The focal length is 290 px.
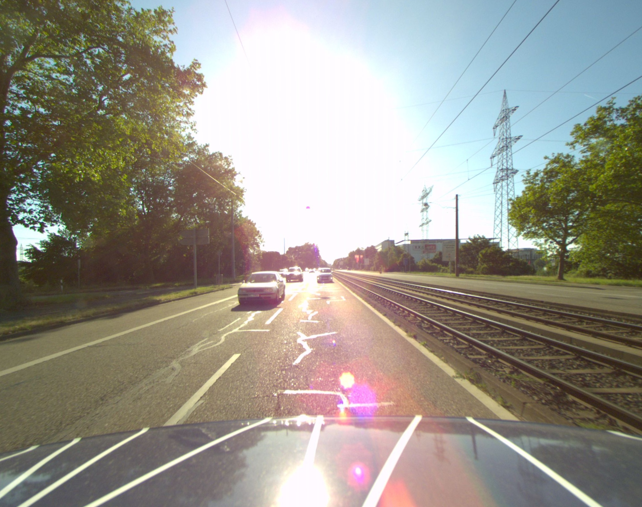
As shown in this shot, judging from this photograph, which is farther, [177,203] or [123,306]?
[177,203]

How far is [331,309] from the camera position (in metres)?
11.2

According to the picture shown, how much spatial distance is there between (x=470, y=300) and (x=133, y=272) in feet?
118

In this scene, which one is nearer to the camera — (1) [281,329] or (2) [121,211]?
(1) [281,329]

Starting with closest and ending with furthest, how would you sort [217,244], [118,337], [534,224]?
[118,337] → [534,224] → [217,244]

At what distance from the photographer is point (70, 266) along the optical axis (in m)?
37.9

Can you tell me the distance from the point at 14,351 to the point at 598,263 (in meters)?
54.7

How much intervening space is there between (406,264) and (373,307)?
2829 inches

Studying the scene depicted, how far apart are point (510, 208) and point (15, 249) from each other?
40.1 metres

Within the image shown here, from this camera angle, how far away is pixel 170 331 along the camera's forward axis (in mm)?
8081

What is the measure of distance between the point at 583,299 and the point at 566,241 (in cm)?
1916

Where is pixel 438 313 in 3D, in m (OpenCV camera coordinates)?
(4.27, 2.22, 10.53)

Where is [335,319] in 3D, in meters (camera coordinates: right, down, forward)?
(0.44, 2.07, 8.95)

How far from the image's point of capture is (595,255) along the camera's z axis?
36.3 m

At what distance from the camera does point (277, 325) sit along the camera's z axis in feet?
27.3

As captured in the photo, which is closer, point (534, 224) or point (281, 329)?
point (281, 329)

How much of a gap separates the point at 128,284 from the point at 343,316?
31286 millimetres

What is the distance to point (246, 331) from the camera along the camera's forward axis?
25.0 feet

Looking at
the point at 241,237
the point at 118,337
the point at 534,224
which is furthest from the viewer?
the point at 241,237

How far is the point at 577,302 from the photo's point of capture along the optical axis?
12438 mm

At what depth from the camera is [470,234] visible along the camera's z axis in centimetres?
6485

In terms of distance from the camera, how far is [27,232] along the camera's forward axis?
33.3 ft

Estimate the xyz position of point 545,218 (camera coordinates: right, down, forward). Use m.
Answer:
(19.49, -3.01, 25.54)
